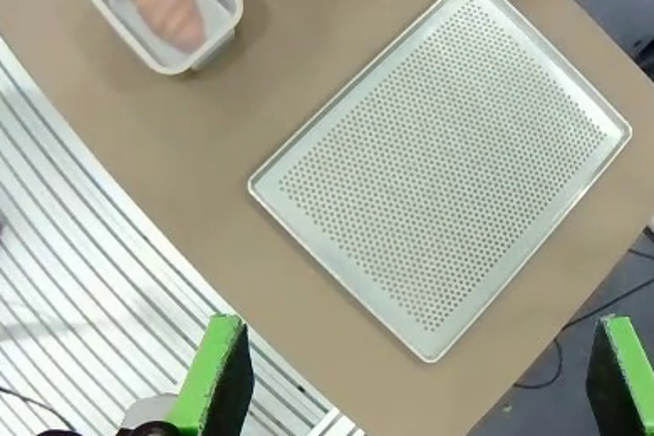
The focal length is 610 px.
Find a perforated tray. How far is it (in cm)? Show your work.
Position in the image: (426, 181)
Endpoints: (336, 277), (559, 54)
Size in the image = sqrt((559 - 336)^2 + (277 - 54)^2) = 315 px
Actual size: about 40.5 cm
Distance = focal length * actual size / size in the image = 610 * 40.5 / 315 = 78.4 cm
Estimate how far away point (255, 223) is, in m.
0.693
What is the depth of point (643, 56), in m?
1.789
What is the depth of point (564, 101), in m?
0.778
